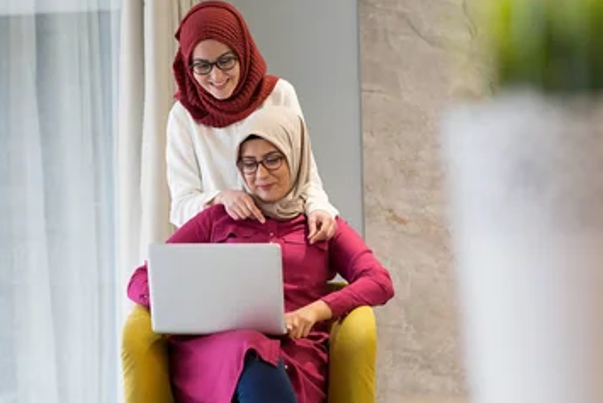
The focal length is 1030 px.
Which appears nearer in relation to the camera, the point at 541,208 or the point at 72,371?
the point at 541,208

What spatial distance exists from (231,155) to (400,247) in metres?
1.10

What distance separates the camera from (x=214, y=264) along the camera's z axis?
2276 mm

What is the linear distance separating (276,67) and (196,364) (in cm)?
183

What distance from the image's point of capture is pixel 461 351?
41cm

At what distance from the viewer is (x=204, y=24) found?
2.89 meters

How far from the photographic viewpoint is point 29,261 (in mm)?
2880

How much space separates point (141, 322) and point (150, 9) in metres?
1.37

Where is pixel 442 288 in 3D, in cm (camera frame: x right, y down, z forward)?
(53, 32, 383)

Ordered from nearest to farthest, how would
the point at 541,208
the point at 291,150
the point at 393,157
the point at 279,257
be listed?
the point at 541,208, the point at 279,257, the point at 291,150, the point at 393,157

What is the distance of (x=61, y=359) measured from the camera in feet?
10.0

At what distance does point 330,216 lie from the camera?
270cm

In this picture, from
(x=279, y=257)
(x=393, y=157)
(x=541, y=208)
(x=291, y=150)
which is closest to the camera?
(x=541, y=208)

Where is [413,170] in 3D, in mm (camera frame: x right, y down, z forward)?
(423, -115, 3873)

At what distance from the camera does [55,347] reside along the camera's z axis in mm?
3014

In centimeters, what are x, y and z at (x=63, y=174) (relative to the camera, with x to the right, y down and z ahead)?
(-71, -8, 314)

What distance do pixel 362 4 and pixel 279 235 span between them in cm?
153

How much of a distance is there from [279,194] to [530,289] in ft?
7.55

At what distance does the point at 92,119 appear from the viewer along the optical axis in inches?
133

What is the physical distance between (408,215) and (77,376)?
54.3 inches

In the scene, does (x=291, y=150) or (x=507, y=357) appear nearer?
(x=507, y=357)

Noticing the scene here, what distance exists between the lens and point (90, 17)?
11.1 feet

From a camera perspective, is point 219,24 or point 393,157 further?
point 393,157
